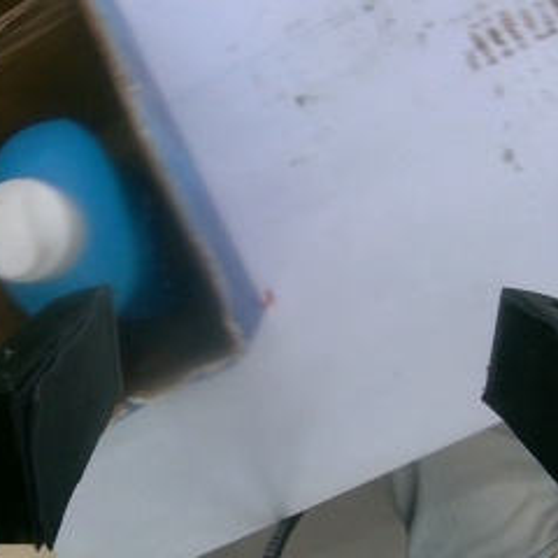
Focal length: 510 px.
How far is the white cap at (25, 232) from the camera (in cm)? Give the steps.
Real size ≈ 3.2 cm
Edge pixels: (25, 180), (25, 282)
Size in pixels = 282 − 180 = 102 px
Depth = focal length × real size ÷ size in pixels = 510 × 3.2 ÷ 102 = 16.0 cm
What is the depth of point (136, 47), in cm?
34.5
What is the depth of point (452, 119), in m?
0.339
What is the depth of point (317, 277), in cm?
34.7
